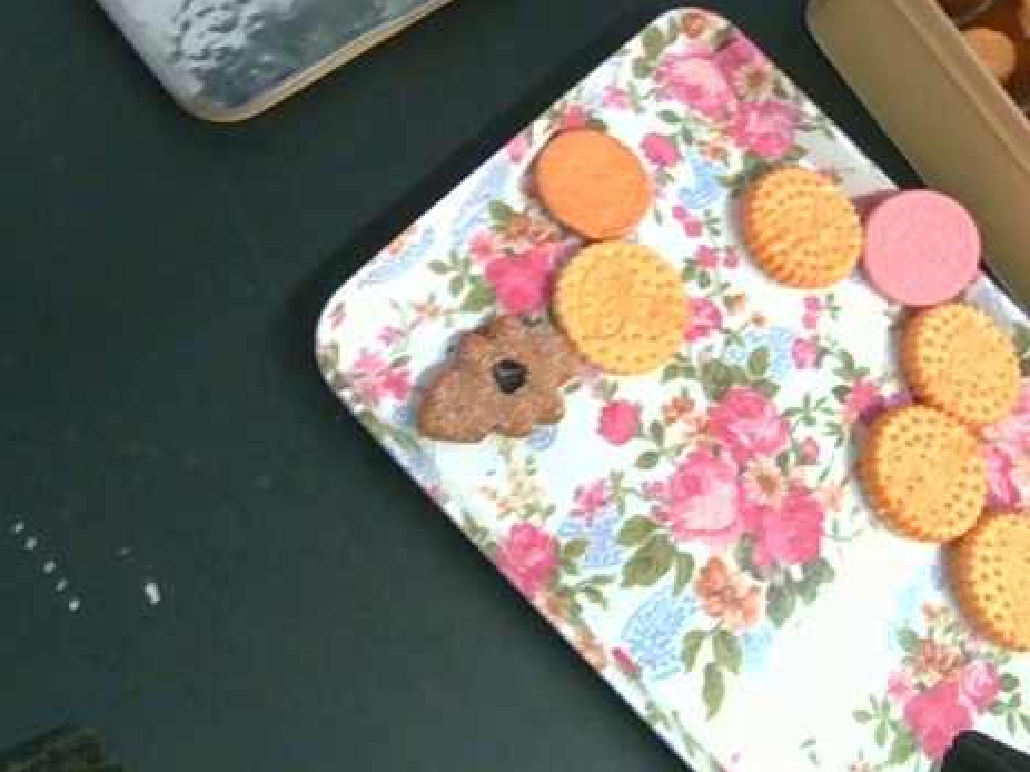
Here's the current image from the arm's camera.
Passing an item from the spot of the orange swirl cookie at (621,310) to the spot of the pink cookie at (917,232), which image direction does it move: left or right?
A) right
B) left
A
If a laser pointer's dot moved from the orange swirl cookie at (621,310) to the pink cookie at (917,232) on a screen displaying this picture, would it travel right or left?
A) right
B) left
A
